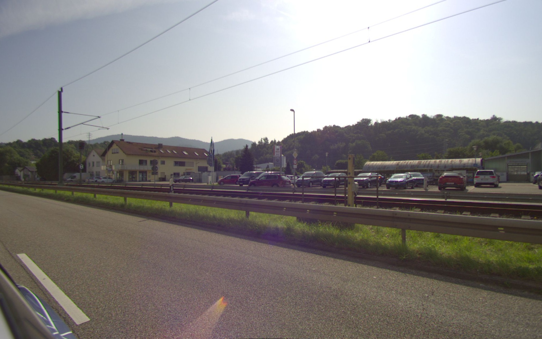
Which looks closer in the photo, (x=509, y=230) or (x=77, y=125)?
(x=509, y=230)

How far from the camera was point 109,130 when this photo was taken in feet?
101

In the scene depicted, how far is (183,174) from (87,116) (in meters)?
49.5

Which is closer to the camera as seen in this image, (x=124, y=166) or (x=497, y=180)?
(x=497, y=180)

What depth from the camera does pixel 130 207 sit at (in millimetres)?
11311

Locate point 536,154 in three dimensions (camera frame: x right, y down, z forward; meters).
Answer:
(42.85, -2.17, 44.70)

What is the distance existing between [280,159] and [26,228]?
28.2m

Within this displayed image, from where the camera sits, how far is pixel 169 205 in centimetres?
1201

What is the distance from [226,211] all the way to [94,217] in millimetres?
4823

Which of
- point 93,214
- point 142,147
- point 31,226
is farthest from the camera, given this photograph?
point 142,147

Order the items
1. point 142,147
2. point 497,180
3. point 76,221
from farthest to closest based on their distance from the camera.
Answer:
point 142,147, point 497,180, point 76,221

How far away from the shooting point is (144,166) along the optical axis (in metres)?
69.2

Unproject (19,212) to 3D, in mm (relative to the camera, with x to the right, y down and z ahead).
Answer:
(-10744, 1832, 12222)

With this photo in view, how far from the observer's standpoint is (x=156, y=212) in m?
9.80

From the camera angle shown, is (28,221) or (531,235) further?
(28,221)

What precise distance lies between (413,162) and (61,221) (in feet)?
239

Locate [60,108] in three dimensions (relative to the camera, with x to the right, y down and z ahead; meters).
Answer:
(-20.12, -5.73, 27.44)

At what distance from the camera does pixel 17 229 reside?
803 centimetres

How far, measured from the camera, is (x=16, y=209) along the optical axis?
1347cm

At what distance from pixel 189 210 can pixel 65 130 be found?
24863 millimetres

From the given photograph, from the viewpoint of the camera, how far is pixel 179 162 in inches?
3029

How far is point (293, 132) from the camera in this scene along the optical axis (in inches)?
1149

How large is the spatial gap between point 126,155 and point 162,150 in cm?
1234
